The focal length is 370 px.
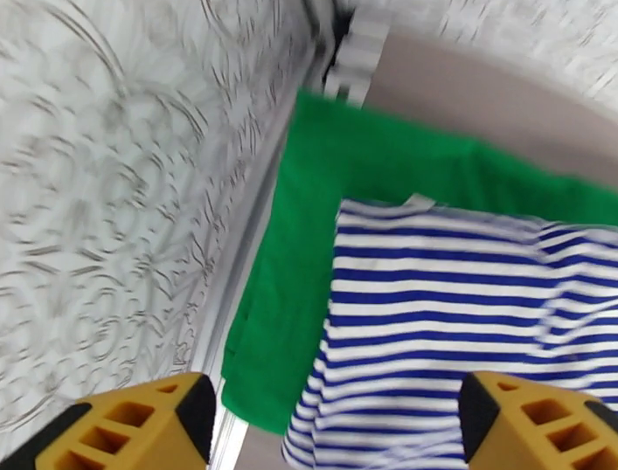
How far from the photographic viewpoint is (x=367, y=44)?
23.1cm

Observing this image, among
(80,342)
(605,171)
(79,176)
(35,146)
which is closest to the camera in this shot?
(35,146)

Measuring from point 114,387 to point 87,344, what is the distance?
52mm

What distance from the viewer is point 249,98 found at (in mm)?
233

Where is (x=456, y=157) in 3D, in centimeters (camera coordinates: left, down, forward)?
(-8.1, -4.2, 18.8)

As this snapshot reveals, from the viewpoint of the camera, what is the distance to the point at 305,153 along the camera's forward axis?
20.8cm

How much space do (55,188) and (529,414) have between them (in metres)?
0.173

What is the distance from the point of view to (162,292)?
0.220 metres

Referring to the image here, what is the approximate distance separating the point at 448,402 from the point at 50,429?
168 millimetres

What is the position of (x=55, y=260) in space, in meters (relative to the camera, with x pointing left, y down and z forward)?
(0.110, 0.012, 0.129)

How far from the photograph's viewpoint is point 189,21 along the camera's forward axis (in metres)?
0.149

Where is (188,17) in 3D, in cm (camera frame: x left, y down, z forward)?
(6.0, -10.5, 14.7)

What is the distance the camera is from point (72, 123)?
0.381 feet

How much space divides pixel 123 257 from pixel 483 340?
18.5cm

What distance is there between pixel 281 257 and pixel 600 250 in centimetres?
18.0

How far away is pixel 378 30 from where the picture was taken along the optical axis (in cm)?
23.2

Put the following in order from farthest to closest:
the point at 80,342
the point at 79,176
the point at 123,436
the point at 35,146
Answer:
the point at 80,342 > the point at 79,176 > the point at 35,146 > the point at 123,436

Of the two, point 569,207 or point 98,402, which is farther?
point 569,207

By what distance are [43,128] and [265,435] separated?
0.216m

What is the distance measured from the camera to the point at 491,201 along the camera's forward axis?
0.181m

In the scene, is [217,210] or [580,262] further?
[217,210]

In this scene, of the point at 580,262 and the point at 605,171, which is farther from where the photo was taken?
the point at 605,171

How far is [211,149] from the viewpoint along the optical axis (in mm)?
217
